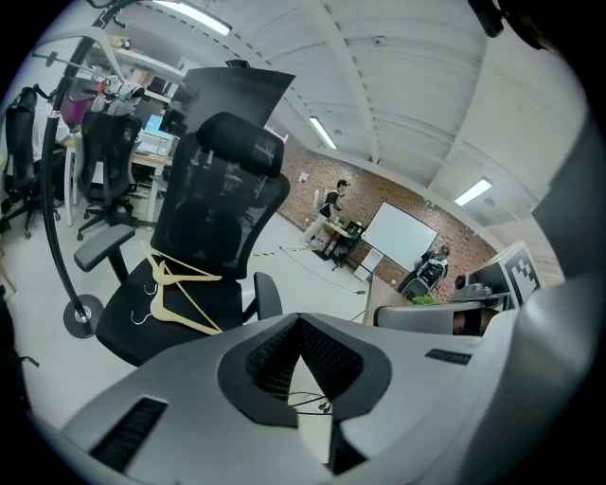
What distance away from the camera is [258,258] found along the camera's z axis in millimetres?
1888

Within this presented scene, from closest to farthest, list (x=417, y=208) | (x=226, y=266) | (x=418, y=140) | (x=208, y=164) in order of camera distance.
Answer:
(x=208, y=164)
(x=226, y=266)
(x=418, y=140)
(x=417, y=208)

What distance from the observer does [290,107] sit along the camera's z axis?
280.9cm

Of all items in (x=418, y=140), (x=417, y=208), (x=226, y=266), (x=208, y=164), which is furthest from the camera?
(x=417, y=208)

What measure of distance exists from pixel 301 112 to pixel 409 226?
3.468 meters

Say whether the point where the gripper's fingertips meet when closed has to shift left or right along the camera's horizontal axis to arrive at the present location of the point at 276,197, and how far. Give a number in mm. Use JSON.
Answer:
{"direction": "left", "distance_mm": 115}

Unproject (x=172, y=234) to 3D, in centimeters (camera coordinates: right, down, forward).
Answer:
(-55.4, -1.5, 50.0)

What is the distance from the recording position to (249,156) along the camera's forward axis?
1.621ft

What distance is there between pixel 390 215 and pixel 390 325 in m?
2.986

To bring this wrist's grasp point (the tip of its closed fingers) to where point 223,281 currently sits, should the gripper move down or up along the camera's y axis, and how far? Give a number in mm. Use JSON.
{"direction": "down", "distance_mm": 159}

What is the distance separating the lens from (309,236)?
3.288 m

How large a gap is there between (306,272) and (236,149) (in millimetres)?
2021

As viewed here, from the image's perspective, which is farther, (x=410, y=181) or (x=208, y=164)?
(x=410, y=181)

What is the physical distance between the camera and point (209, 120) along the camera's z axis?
1.239 ft

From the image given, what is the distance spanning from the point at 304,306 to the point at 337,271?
1.641 meters

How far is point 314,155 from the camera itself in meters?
4.304

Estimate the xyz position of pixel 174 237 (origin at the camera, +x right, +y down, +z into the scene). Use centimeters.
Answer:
(-55.0, -0.3, 50.7)

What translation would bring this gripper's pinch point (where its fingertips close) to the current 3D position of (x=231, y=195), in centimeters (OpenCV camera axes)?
(-29.1, -22.8, 43.1)

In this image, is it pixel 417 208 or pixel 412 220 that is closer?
pixel 412 220

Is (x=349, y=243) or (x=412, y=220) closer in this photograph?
(x=412, y=220)

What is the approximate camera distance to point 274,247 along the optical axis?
240.9 cm

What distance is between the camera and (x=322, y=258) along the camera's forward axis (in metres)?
3.186

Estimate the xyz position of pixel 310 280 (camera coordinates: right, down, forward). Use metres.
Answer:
(0.145, 0.644, 2.083)

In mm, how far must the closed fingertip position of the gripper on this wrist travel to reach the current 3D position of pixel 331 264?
3140

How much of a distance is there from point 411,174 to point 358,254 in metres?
2.504

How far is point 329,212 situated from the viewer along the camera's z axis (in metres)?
3.070

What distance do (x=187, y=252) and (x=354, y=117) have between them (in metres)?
3.450
